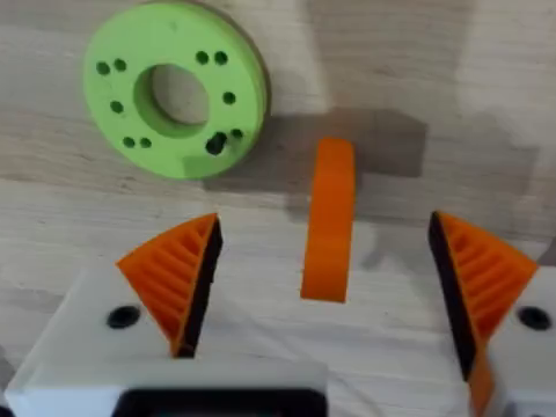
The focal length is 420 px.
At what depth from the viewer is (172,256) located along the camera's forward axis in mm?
154

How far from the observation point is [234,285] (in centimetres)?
30.1

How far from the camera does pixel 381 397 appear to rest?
1.147 ft

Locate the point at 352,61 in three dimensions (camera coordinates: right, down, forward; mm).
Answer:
(38, -74, 211)

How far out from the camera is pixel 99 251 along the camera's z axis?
11.77 inches

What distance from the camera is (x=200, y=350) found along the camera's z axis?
0.342 meters

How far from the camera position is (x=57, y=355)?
11.0cm

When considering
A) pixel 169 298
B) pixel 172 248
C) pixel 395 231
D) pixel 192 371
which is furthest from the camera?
pixel 395 231

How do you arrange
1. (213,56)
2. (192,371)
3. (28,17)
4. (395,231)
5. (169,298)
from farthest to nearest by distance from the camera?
(395,231) → (28,17) → (213,56) → (169,298) → (192,371)

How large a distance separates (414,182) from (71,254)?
23.2 centimetres

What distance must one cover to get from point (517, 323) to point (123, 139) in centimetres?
20.0

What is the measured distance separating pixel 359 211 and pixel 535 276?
0.445 feet

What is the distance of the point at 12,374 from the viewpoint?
0.384 meters

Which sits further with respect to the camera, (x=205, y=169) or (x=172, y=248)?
(x=205, y=169)

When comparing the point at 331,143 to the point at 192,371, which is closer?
the point at 192,371

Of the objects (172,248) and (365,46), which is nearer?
(172,248)

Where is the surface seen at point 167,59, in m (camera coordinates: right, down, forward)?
(-0.051, -0.070, 0.203)

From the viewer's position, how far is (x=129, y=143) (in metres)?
0.234

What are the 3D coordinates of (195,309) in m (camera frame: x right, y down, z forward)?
(-0.026, 0.032, 0.139)

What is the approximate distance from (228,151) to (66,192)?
0.118 meters

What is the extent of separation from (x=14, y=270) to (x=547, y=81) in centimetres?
35.7

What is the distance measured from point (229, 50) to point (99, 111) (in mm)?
77

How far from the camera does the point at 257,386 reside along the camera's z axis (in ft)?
0.304
